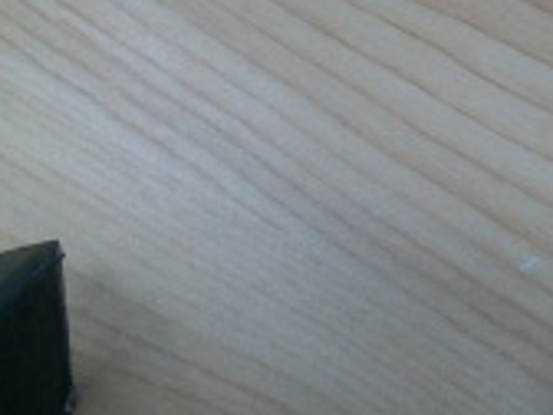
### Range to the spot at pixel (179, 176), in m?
0.119

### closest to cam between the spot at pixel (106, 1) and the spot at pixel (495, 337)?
spot at pixel (495, 337)

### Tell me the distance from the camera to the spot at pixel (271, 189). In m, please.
0.118

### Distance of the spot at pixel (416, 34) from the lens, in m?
0.135

